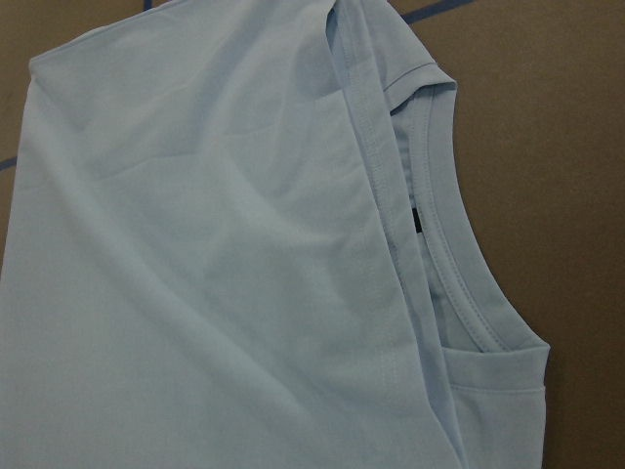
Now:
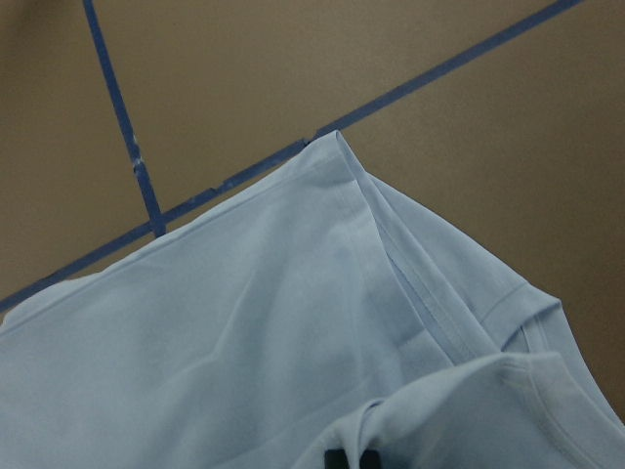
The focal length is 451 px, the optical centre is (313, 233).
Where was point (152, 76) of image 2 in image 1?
out of view
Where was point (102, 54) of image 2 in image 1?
out of view
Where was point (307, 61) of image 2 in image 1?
out of view
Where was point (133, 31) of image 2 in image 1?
out of view
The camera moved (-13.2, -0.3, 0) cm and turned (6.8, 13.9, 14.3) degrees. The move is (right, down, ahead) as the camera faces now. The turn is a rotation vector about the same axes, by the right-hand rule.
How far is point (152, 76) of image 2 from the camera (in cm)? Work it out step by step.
Same point in image 1: out of view, so can't triangulate
Depth by eye ≈ 39.5 cm
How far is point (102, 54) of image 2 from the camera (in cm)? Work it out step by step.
Same point in image 1: out of view, so can't triangulate
Depth by eye ≈ 42.2 cm
